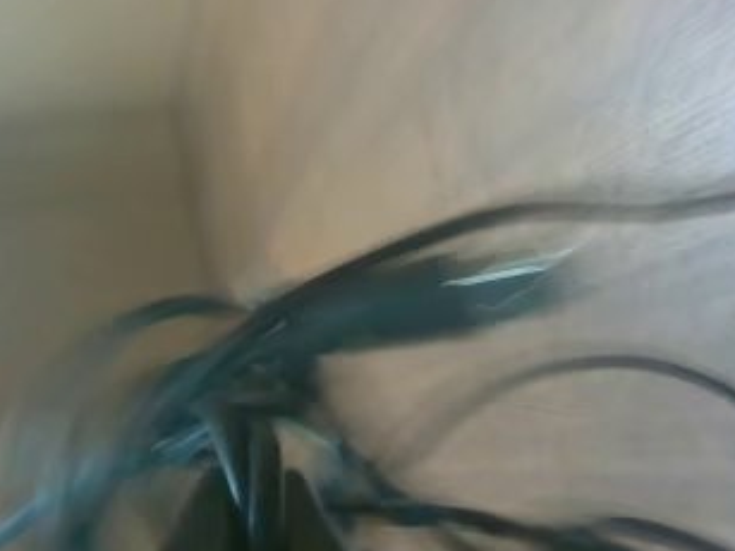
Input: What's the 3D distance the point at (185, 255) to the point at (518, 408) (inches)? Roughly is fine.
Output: Estimated: 26 inches.
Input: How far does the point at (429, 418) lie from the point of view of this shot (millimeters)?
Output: Roughly 410 millimeters from the viewpoint.
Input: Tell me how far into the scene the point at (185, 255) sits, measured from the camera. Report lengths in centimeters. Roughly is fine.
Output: I'd say 94 centimeters.
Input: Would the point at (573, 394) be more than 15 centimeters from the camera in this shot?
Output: Yep
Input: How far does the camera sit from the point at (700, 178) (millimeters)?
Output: 226 millimeters.
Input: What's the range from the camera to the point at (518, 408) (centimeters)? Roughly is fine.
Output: The camera is 34 centimeters from the point at (518, 408).
